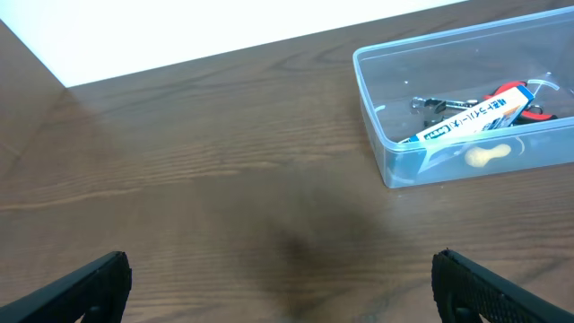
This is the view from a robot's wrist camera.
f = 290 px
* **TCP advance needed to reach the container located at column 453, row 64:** 37.2 centimetres
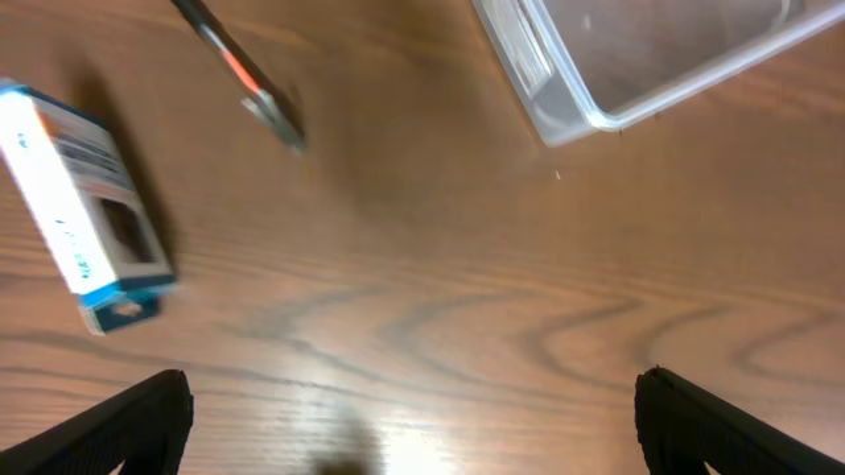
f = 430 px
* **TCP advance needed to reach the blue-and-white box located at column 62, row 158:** 16.7 centimetres
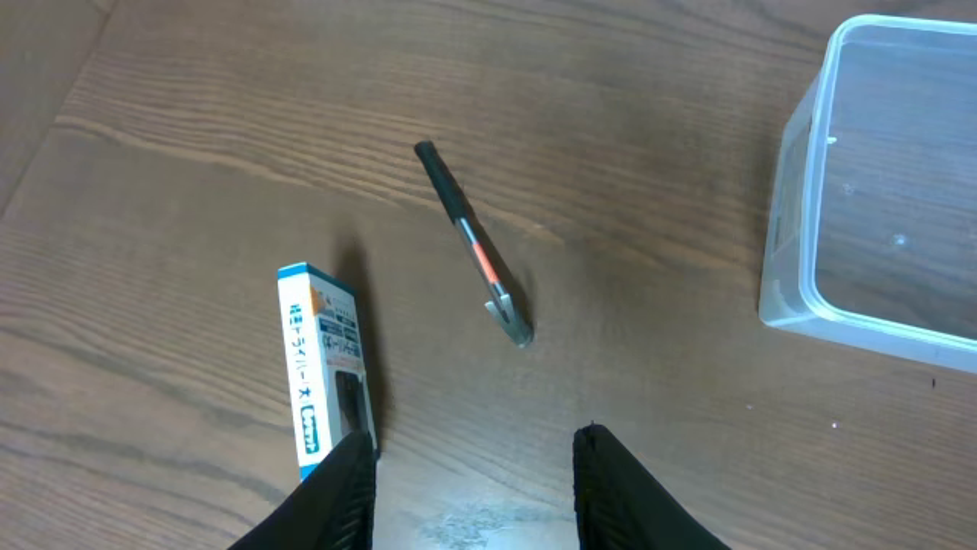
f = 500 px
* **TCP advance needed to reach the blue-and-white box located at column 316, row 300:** 20.8 centimetres
